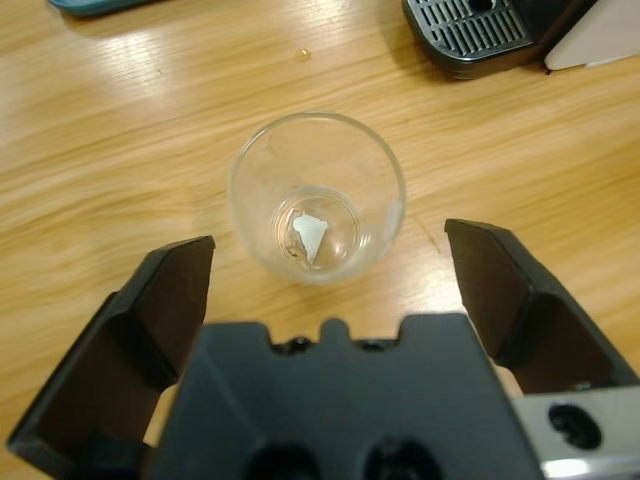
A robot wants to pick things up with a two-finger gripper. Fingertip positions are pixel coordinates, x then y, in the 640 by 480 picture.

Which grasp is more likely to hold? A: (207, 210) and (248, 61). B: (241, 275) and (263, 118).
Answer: B

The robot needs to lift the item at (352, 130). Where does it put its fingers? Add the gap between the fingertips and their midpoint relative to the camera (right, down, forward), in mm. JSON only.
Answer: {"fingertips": [[317, 196], [336, 106]], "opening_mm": 54, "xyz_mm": [0, -60, 164]}

